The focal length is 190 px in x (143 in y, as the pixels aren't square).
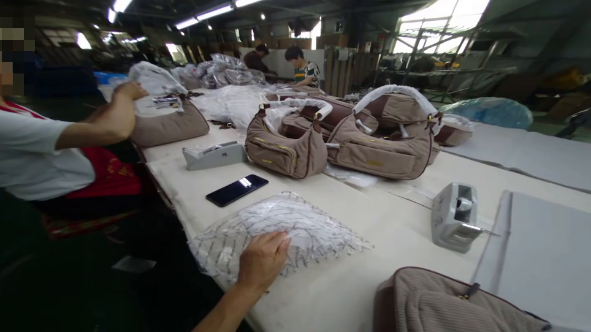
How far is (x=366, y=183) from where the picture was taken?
23.59 inches

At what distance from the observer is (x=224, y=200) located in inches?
23.02

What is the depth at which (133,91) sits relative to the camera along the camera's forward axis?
0.778 meters

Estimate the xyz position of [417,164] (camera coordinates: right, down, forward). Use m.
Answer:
(0.380, -0.007, 0.557)

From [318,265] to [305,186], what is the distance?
12.65 inches

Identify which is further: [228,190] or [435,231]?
[228,190]

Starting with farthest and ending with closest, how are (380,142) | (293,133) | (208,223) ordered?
(293,133) → (380,142) → (208,223)

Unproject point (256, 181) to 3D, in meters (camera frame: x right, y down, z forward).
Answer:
(-0.127, 0.070, 0.650)

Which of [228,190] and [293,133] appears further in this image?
[293,133]

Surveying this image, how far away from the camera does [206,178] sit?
70.2 centimetres

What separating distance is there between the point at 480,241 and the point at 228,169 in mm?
810

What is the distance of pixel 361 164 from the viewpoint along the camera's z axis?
587 mm

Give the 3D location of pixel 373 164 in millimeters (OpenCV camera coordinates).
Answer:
(246, -6, 575)

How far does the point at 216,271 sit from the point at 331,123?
0.626m

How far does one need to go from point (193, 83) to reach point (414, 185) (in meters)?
2.839

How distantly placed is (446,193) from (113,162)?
1.304 meters

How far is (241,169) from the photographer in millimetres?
747

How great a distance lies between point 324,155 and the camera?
1.978 feet

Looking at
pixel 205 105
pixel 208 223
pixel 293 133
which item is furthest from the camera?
pixel 205 105

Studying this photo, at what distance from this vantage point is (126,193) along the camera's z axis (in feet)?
2.885

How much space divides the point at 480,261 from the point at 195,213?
709 millimetres

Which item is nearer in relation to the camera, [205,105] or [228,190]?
[228,190]

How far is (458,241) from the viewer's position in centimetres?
37.4
